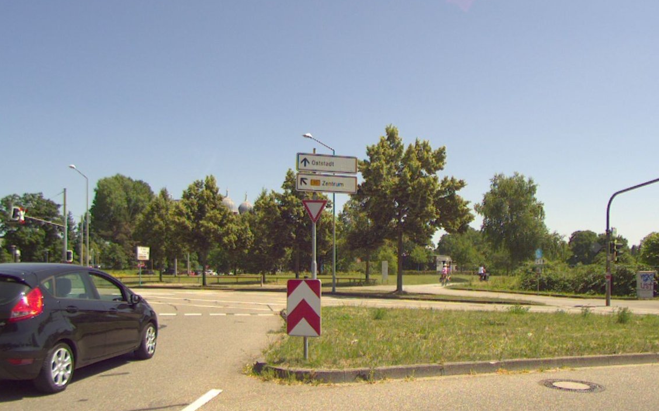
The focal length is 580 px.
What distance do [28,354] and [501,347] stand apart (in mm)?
6540

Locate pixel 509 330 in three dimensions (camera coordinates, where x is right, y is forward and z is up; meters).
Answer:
(3.40, 10.77, -2.27)

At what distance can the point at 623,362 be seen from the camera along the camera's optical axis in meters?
8.75

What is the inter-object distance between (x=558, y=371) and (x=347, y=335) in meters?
3.29

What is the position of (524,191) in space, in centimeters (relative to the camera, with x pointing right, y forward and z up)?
(2035, 6109, 140)

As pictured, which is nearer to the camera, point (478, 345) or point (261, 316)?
point (478, 345)

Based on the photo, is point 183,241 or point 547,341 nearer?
point 547,341

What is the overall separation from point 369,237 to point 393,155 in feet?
17.4

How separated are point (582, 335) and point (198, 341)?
6880mm

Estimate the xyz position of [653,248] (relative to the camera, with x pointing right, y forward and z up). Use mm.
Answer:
(20419, 36635, -2617)

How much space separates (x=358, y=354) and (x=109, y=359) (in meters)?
3.67

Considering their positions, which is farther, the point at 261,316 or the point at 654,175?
the point at 654,175

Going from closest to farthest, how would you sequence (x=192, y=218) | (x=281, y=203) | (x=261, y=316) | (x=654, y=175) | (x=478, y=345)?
(x=478, y=345)
(x=261, y=316)
(x=654, y=175)
(x=281, y=203)
(x=192, y=218)

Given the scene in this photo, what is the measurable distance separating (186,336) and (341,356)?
410 cm

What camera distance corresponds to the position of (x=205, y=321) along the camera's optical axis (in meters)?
13.8

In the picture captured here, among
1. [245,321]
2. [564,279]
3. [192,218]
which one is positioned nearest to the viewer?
[245,321]

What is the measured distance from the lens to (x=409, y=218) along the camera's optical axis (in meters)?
35.4

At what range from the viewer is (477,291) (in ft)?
114

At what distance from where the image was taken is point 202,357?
8.55 metres

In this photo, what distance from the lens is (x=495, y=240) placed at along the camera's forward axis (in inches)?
2511

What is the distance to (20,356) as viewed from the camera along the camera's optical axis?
5821mm

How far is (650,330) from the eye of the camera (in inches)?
433

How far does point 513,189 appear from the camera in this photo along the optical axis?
61548 millimetres
